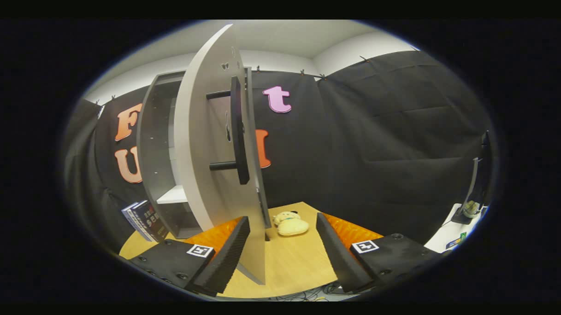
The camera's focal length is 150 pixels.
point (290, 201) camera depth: 115.7 centimeters.
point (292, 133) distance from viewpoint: 116.2 centimeters.
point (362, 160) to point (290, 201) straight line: 67.3 centimeters.
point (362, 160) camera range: 102.5 centimeters.
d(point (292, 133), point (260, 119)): 27.7 centimeters.
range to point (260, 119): 111.0 centimeters.
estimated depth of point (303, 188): 117.9 centimeters.
